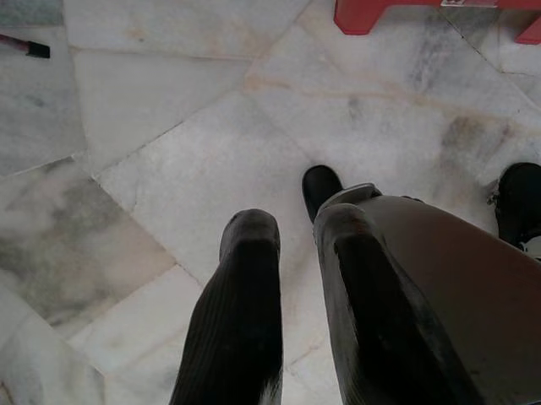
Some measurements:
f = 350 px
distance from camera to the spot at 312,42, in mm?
The camera sees the spot at 312,42 at a depth of 580mm.
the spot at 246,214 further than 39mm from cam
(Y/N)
Y
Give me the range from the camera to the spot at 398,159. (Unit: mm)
The range from the camera to the spot at 398,159 is 599mm.
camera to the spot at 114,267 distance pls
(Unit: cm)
From the viewpoint of this photo, the spot at 114,267 is 66.6cm away.
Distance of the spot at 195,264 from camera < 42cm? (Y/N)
N
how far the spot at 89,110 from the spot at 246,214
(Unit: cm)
The real-world distance between the spot at 89,110 and the spot at 246,214 is approximately 64.9cm.
